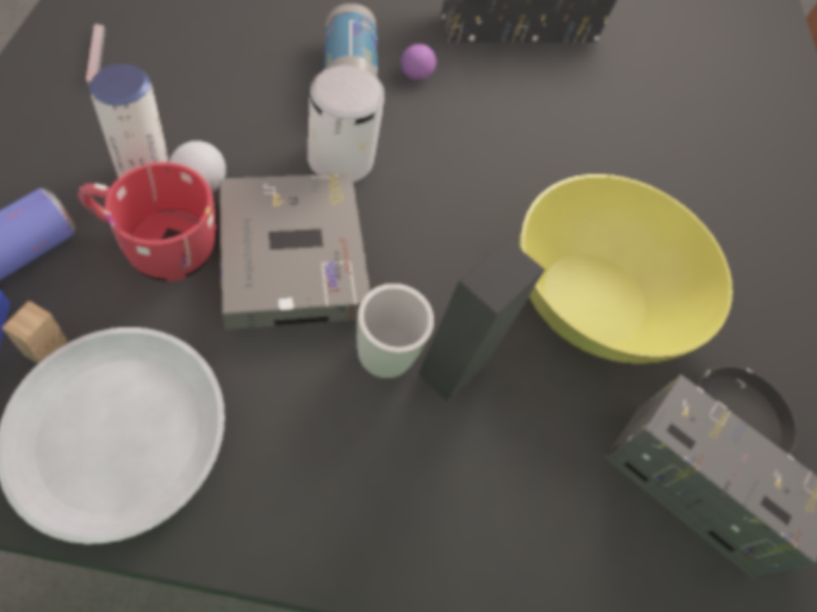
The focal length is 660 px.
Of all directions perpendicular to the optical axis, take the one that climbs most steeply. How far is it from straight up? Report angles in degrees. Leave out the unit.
60
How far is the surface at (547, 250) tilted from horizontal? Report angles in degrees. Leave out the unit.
45
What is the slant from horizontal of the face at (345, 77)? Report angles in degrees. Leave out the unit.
0
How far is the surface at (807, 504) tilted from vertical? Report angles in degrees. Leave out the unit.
90
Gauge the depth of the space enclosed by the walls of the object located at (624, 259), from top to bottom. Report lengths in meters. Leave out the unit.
0.076
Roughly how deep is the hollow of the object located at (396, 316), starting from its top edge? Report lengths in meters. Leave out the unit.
0.068
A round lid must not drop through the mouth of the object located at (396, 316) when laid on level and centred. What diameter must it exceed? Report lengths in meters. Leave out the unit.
0.057
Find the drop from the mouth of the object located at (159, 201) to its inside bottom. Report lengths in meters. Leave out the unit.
0.067
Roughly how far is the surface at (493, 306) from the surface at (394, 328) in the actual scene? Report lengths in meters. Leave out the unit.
0.187
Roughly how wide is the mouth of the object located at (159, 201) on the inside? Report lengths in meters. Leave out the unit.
0.087
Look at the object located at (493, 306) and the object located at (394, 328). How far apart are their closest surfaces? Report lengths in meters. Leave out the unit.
0.005
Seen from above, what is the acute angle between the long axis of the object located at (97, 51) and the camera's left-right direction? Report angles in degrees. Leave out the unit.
81
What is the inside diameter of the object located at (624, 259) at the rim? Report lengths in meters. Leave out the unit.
0.196
